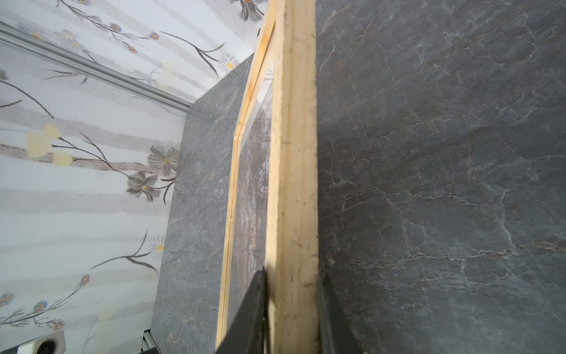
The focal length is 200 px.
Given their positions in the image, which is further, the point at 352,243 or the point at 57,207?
the point at 57,207

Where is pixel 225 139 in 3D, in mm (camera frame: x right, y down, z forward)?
(-159, -70, 491)

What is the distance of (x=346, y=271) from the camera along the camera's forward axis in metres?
0.223

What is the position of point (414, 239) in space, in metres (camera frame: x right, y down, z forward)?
(0.116, 0.061, 0.188)

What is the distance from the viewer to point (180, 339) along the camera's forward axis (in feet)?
1.544

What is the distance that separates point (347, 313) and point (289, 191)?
195 mm

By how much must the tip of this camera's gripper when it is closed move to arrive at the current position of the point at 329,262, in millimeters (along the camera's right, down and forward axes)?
(47, 53, 145)

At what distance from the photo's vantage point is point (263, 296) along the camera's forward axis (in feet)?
0.252

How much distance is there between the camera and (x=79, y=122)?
1.889ft

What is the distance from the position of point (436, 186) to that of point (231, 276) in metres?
0.332

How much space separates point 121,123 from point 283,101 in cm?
77.6

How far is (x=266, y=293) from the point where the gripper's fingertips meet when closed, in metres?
0.013

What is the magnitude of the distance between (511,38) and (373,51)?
123 mm

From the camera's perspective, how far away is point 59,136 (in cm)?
54.6

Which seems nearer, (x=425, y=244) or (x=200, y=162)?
(x=425, y=244)

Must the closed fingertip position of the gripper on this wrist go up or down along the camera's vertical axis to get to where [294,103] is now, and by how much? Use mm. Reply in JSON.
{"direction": "up", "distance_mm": 81}

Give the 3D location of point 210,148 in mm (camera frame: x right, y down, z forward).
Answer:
(-220, -55, 543)

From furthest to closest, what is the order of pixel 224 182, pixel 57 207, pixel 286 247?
pixel 57 207, pixel 224 182, pixel 286 247

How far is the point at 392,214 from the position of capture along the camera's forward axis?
7.99 inches

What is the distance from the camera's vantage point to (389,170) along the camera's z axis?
21.3 cm

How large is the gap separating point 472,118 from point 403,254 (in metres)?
0.130

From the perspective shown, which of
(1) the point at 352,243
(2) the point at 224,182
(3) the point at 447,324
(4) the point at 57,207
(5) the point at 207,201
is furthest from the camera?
(4) the point at 57,207

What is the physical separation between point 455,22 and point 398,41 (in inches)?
2.02

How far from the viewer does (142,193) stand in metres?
0.667

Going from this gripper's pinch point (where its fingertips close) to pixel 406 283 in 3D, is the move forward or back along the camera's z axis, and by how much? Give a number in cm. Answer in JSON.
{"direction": "forward", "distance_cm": 9.1}

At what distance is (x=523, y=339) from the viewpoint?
0.447ft

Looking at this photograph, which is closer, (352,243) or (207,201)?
(352,243)
